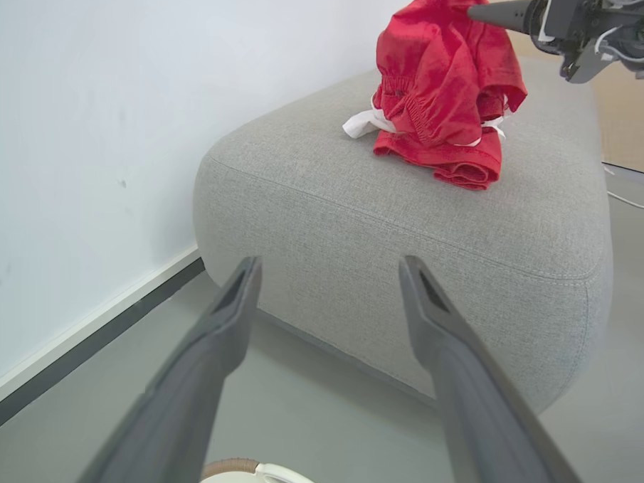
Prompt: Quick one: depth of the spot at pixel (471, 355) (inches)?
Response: 3.3

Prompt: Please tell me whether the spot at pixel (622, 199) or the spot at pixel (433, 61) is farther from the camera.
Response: spot at pixel (622, 199)

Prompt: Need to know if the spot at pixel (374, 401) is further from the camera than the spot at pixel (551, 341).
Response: yes

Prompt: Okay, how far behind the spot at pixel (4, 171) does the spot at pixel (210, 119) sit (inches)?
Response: 9.7

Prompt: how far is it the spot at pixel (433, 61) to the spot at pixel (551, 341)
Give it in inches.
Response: 12.5

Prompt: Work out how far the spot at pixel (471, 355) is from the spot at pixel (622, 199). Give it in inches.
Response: 54.5

